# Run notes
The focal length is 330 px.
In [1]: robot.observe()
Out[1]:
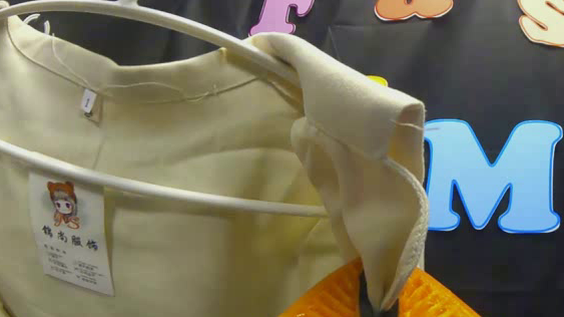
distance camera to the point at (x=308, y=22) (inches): 35
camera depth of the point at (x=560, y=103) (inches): 21
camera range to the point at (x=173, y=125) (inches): 7
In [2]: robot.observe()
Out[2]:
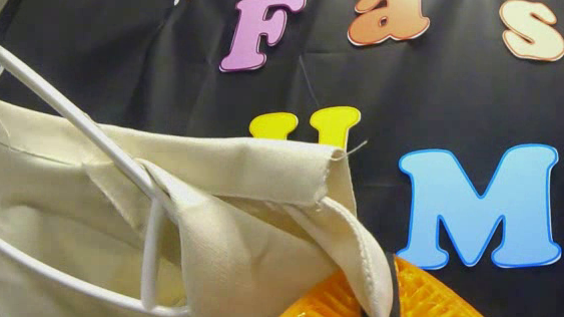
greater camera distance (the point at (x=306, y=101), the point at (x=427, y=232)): point at (x=306, y=101)
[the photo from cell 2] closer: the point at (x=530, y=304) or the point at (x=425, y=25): point at (x=530, y=304)
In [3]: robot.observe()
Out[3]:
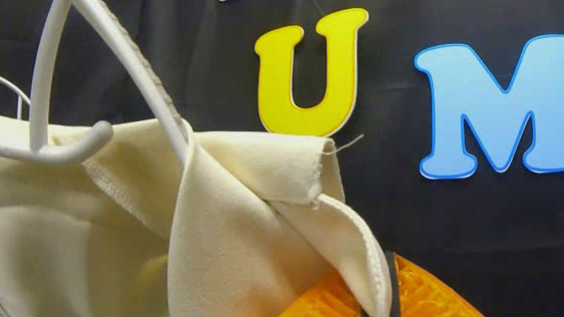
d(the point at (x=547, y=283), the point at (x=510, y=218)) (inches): 8
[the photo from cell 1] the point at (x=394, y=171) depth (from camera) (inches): 4
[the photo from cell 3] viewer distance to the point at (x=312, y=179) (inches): 5
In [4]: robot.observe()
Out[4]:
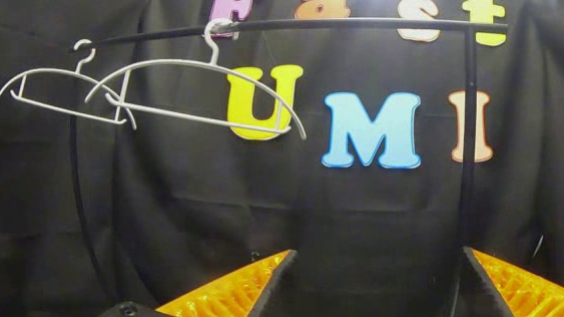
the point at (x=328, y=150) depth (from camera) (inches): 44
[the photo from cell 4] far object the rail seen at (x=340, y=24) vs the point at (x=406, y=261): point at (x=406, y=261)
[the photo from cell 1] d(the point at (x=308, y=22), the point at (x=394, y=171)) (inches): 36
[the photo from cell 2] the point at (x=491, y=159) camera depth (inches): 22
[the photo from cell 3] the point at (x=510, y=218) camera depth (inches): 19
